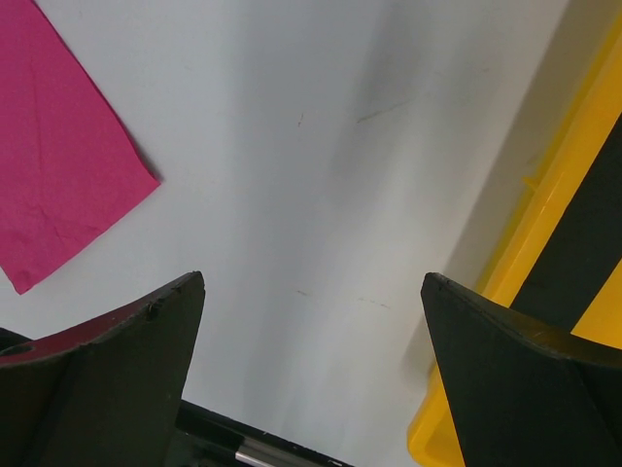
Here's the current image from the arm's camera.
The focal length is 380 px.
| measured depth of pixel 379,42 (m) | 0.216 |
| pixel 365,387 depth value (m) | 0.307 |
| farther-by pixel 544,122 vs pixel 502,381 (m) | 0.123 |
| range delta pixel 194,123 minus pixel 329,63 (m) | 0.034 |
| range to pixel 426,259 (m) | 0.255 |
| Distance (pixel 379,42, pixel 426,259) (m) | 0.137 |
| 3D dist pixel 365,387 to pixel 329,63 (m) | 0.242 |
